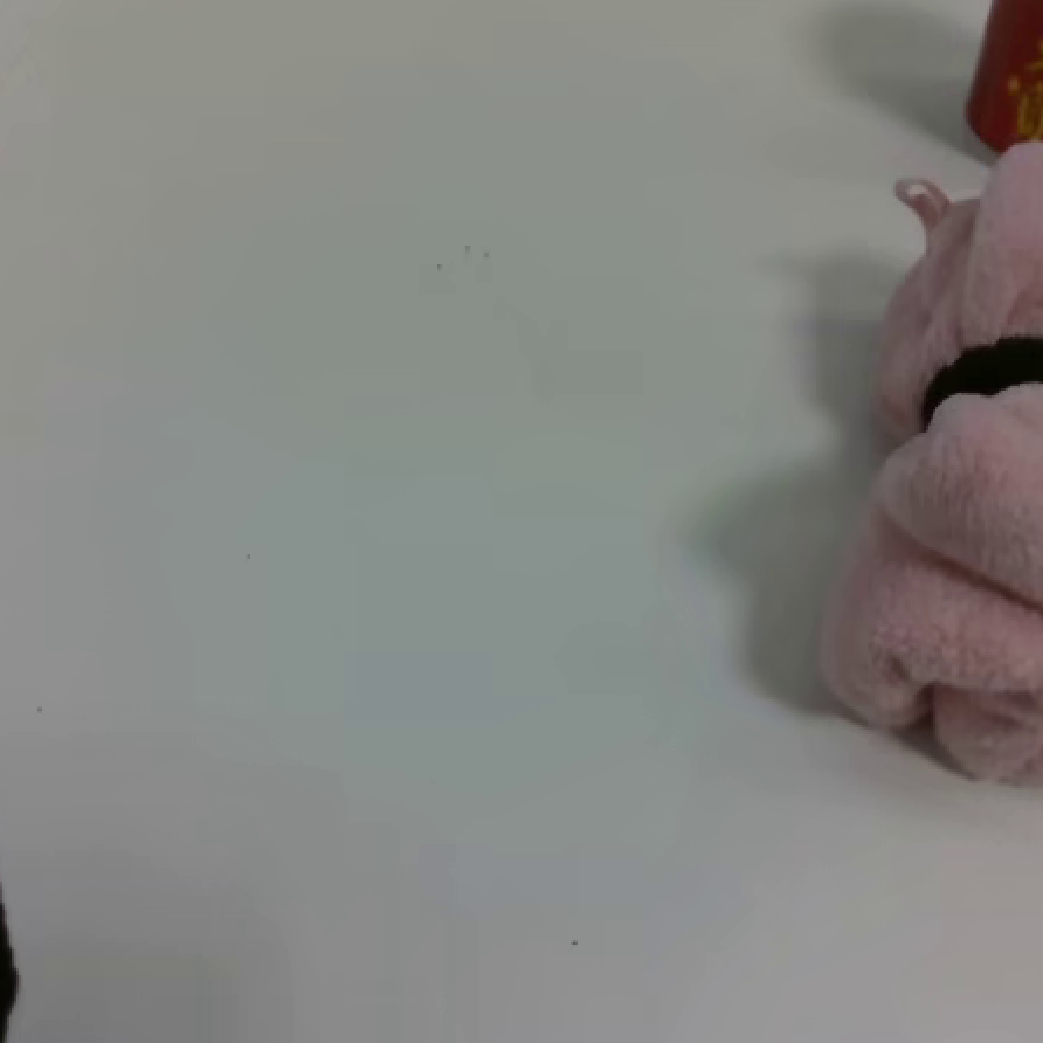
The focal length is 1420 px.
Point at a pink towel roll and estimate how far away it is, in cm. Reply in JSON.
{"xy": [1034, 487], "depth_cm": 33.0}
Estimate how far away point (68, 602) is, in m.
0.430
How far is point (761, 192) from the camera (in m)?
0.541
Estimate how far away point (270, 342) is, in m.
0.498
